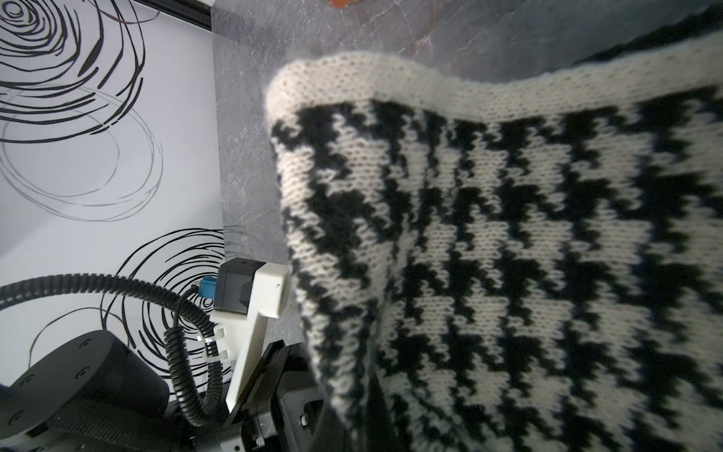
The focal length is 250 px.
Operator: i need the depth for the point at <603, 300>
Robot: Approximately 9 centimetres.
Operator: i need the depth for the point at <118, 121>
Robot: Approximately 44 centimetres.
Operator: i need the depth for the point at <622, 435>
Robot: Approximately 9 centimetres.
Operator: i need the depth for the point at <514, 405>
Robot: Approximately 10 centimetres.
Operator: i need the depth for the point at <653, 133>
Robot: Approximately 8 centimetres.
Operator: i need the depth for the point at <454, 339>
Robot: Approximately 11 centimetres.
